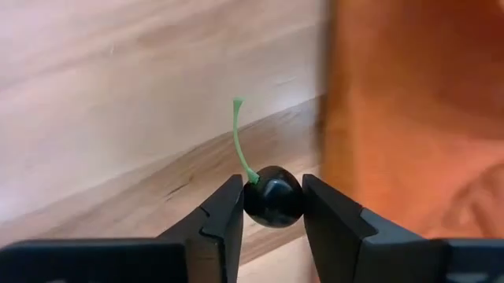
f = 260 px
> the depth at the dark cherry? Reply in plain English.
Close to 97mm.
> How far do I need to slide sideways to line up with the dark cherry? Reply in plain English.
Should be 3mm to the left.
